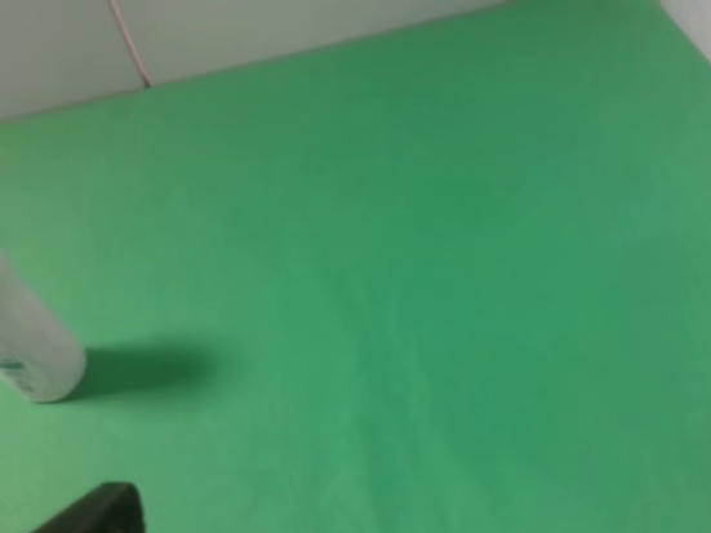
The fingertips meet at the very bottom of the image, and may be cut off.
- what is distance of the bottle at (41, 355) to the camera
Options: 20 cm | 10 cm | 85 cm | 41 cm
- 41 cm
- State the lateral offset of the bottle at (41, 355) with respect to the gripper tips.
Options: 20 cm to the right | 20 cm to the left
- 20 cm to the left
